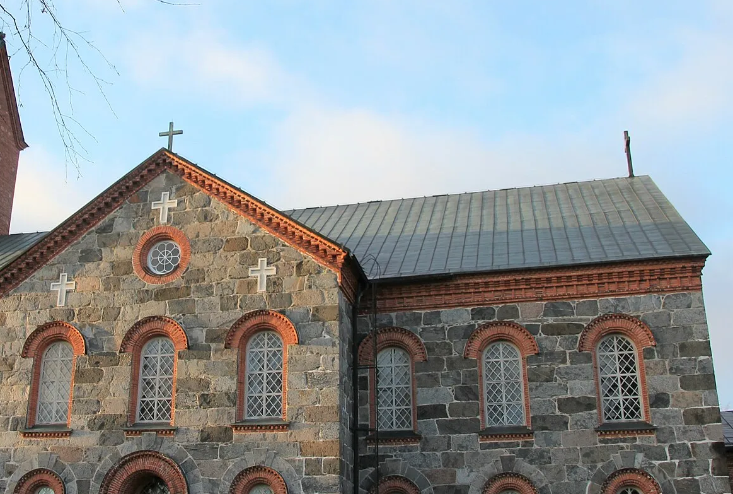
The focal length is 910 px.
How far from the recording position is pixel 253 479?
18.8 meters

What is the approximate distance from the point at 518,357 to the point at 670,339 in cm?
323

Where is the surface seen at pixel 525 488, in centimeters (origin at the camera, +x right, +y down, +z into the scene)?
(336, 510, 1966)

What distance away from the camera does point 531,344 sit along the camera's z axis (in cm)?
2061

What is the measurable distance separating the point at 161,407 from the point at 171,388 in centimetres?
46

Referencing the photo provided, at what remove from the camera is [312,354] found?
19.3 m

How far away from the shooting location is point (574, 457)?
1971 centimetres

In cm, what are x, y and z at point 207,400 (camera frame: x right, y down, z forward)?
(-345, 332, 1951)

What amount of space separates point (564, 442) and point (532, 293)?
132 inches

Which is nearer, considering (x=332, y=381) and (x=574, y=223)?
(x=332, y=381)

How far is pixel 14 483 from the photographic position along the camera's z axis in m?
19.6

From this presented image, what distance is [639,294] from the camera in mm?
20553

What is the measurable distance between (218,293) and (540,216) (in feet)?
29.7

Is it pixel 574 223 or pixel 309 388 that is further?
pixel 574 223

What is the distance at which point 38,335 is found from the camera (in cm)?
2075

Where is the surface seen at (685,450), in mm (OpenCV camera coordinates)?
(6533, 4173, 19306)

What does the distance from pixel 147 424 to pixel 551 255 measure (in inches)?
389

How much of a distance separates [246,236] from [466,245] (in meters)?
5.76

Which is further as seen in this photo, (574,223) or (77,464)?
(574,223)

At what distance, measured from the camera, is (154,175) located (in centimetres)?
2131

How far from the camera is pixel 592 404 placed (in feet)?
65.6
